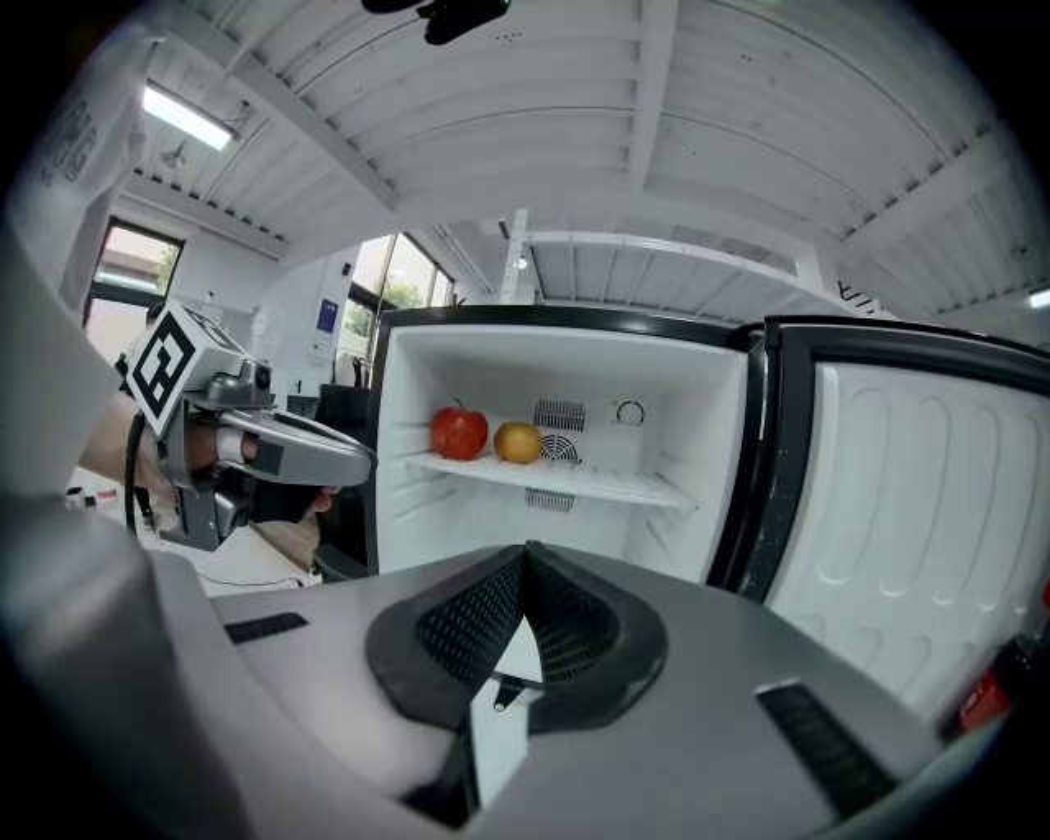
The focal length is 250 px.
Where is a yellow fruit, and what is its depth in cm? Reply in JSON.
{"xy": [517, 440], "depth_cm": 32.9}
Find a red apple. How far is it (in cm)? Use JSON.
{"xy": [458, 430], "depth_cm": 30.8}
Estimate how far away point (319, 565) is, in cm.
55.4
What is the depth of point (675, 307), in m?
1.247
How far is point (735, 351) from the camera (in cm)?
18.5
